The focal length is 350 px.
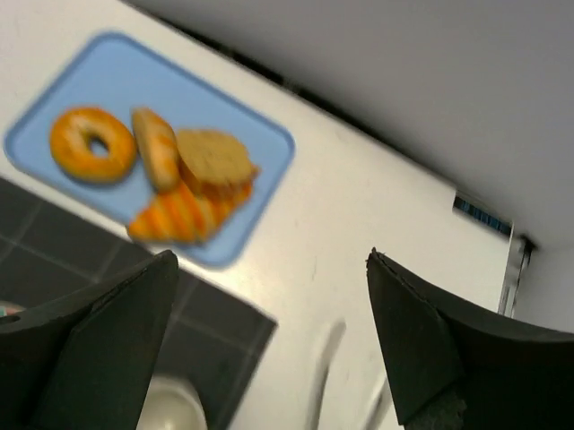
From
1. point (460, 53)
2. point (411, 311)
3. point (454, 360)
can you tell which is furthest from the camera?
point (460, 53)

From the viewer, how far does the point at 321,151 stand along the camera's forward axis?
1.685 feet

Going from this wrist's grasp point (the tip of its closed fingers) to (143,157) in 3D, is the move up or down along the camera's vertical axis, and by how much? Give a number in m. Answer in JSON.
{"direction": "up", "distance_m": 0.086}

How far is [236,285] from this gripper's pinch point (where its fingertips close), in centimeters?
29.1

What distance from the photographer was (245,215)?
0.452 metres

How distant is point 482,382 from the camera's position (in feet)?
0.207

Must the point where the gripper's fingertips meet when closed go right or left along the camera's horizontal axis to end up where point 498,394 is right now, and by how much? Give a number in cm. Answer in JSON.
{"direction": "right", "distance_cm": 4.3}

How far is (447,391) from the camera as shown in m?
0.077

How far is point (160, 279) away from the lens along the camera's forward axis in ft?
0.418

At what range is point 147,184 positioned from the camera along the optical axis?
43.2cm

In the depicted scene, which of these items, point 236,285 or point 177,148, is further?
point 236,285

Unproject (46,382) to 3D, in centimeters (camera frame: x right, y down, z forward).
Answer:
(-4.7, 3.2, 6.8)

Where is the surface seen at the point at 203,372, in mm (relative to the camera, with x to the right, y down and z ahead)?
(-94, 169, 389)

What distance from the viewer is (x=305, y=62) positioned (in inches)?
19.94

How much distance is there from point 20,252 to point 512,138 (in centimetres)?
59.3

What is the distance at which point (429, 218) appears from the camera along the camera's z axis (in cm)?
52.9

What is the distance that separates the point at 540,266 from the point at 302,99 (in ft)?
1.523

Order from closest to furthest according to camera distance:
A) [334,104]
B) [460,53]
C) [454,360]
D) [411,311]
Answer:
[454,360], [411,311], [460,53], [334,104]

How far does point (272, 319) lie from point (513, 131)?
1.230ft

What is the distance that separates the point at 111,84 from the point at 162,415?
1.324 feet

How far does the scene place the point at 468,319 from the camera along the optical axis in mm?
78

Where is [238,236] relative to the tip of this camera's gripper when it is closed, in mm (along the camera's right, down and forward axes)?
(-55, 3, 293)

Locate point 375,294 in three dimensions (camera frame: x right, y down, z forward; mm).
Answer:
(35, 29, 139)

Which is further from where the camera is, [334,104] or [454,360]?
[334,104]

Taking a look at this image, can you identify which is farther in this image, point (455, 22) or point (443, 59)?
point (443, 59)

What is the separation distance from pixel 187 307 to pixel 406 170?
1.232 feet

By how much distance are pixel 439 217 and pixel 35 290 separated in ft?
1.748
